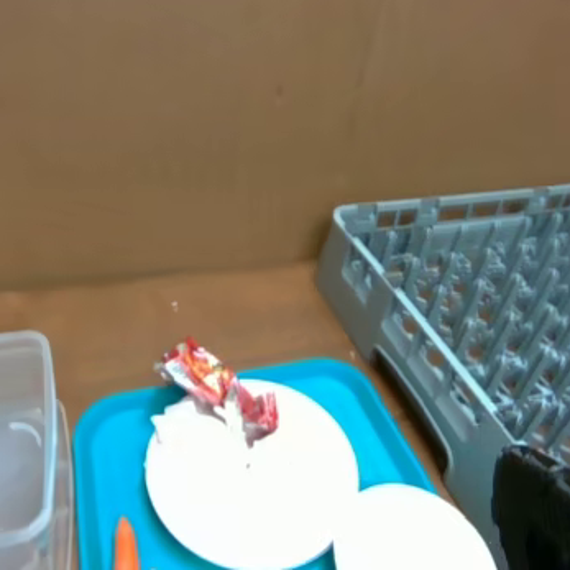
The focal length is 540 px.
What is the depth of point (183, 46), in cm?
54.3
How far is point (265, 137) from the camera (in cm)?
62.9
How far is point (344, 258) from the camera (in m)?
0.654
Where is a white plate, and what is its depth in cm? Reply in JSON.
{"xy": [248, 513], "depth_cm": 44.9}
